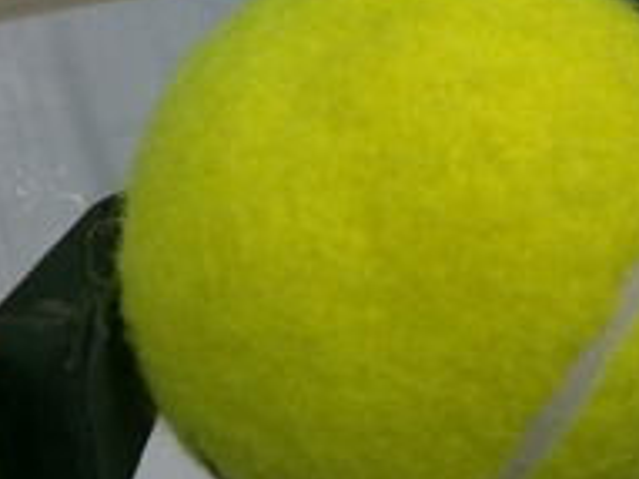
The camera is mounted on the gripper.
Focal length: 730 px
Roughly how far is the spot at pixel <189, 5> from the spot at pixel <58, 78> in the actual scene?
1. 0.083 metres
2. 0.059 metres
1
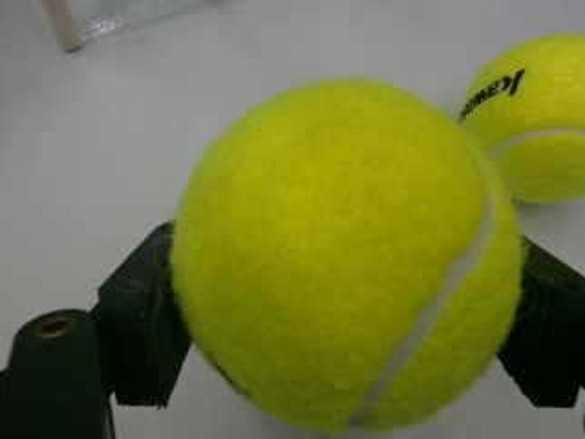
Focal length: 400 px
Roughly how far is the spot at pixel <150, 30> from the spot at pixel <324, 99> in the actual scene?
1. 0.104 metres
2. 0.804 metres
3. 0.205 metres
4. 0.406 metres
3
